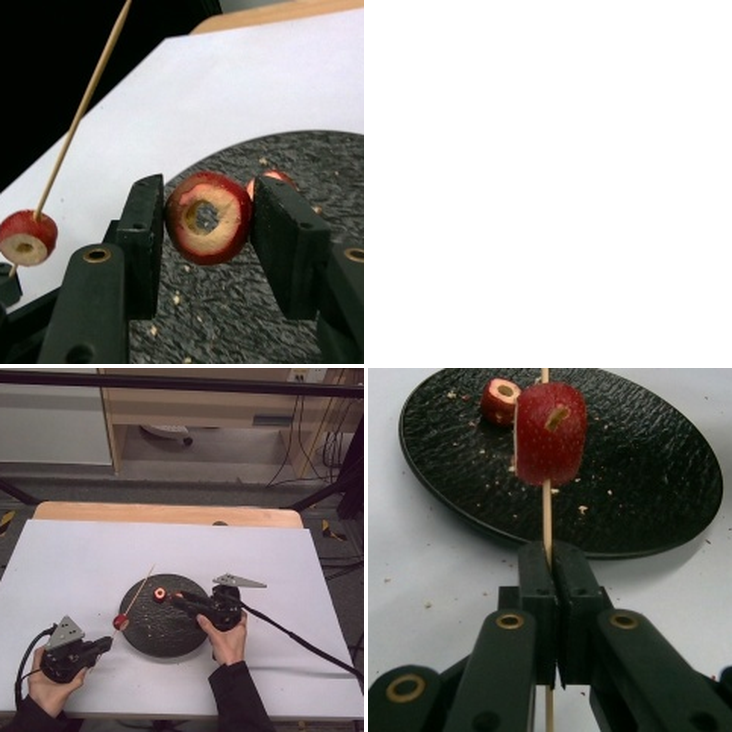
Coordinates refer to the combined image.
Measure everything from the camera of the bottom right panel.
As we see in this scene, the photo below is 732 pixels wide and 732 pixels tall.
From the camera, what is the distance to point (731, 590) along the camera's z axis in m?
0.195

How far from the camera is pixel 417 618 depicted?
14.1cm

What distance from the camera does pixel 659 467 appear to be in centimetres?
23.3

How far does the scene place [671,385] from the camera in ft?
1.154

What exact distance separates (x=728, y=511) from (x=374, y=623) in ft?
0.757

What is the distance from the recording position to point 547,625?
0.247 feet

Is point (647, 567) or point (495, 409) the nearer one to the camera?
point (647, 567)

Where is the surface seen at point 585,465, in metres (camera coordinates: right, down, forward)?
(0.023, -0.056, 0.222)

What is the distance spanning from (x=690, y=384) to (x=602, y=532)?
276 mm

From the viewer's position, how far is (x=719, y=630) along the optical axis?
6.91 inches

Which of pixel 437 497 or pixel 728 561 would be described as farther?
pixel 728 561

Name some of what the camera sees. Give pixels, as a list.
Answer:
- thin wooden skewer (544, 511)

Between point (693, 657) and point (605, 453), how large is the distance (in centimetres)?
14.1

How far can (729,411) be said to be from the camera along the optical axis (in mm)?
339

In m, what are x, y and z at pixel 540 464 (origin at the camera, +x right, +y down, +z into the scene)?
(-0.003, -0.023, 0.087)

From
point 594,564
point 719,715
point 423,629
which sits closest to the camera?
point 719,715

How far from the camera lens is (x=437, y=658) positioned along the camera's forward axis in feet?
0.438

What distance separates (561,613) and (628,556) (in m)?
0.091
